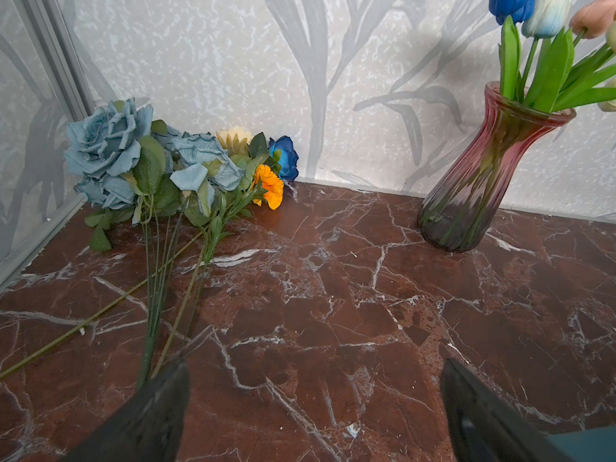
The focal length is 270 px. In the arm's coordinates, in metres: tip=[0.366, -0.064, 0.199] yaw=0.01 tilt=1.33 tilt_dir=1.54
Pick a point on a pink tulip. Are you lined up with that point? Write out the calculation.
Pink tulip: pixel (592, 18)
Going straight down, the gripper lands: below the picture
Error right in the picture ≈ 0.282 m
Error up in the picture ≈ 0.301 m
Picture right, in the arm's axes = (cos(yaw), sin(yaw)) = (cos(0.01), sin(0.01)) = (1.000, 0.010)
Picture up, in the arm's axes = (-sin(yaw), cos(yaw)) = (-0.010, 1.000)
Move = error right × picture right + error up × picture up = 0.282 × (1.000, 0.010) + 0.301 × (-0.010, 1.000) = (0.279, 0.304) m
Target = tip + move = (0.366, -0.064) + (0.279, 0.304) = (0.645, 0.240) m
Distance to move = √(0.279² + 0.304²) = 0.413 m
Lined up (within 0.02 m)? 0.413 ≥ 0.02, so no
